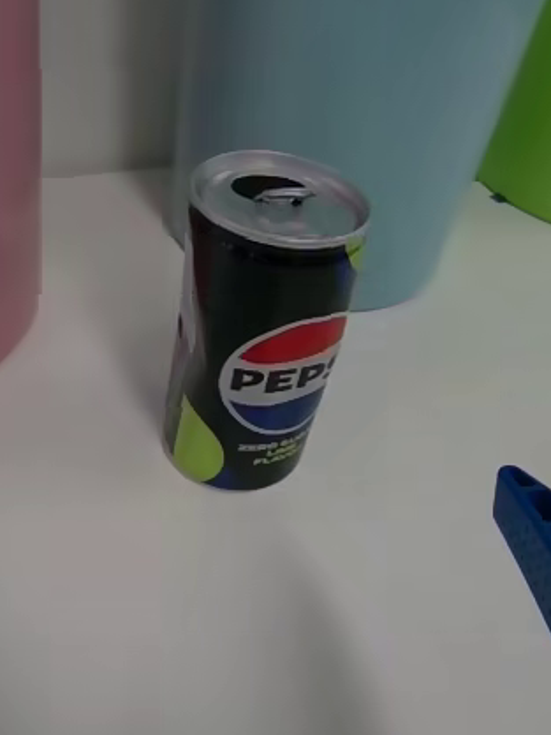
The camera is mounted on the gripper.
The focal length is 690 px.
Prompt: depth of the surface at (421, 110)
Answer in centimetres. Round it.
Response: About 26 centimetres.

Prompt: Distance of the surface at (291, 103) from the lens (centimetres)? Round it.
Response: About 26 centimetres.

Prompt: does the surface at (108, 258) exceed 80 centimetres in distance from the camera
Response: No.

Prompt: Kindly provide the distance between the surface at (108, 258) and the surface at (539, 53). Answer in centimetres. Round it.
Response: About 28 centimetres.

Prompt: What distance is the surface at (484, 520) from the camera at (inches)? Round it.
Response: About 10 inches.

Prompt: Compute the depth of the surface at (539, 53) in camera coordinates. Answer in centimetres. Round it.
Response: About 40 centimetres.

